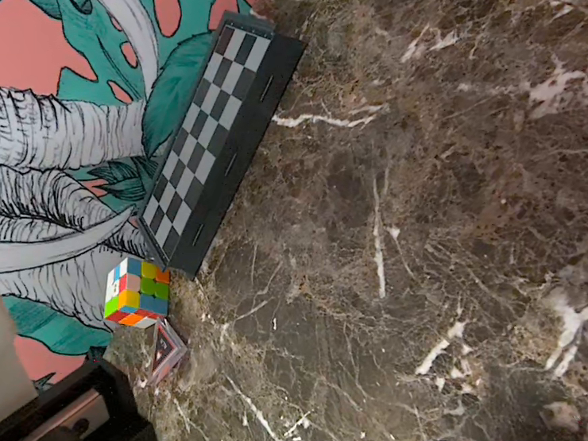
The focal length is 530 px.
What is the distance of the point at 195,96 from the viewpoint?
59.4 cm

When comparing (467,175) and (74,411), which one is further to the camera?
(467,175)

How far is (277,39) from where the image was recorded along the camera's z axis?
0.509 metres

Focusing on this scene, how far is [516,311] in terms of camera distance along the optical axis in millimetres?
303

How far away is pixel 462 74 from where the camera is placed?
14.81 inches

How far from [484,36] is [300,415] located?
26.4cm

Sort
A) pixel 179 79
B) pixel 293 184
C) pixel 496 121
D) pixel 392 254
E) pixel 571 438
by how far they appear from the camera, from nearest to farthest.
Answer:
pixel 571 438 < pixel 496 121 < pixel 392 254 < pixel 293 184 < pixel 179 79

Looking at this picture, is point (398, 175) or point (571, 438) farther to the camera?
point (398, 175)

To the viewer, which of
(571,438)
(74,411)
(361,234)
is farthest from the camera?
(361,234)

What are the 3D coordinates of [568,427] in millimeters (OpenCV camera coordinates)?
(122, 90, 268)

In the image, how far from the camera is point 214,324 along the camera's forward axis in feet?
1.672

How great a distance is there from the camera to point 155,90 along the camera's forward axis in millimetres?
655

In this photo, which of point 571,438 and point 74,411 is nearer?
point 74,411

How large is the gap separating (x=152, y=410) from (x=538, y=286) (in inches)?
16.02

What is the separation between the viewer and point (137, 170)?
0.676 metres

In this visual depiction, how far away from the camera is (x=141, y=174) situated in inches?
26.77

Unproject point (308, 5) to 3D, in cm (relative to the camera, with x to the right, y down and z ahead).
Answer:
(0.7, -19.0, 54.0)

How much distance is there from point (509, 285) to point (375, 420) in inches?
4.33

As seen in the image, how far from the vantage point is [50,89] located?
1.937 feet

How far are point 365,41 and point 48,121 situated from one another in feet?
1.226

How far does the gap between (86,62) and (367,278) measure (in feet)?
1.384

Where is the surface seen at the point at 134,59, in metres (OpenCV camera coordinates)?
(-0.195, -0.178, 0.631)

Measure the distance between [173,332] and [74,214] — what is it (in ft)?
0.708
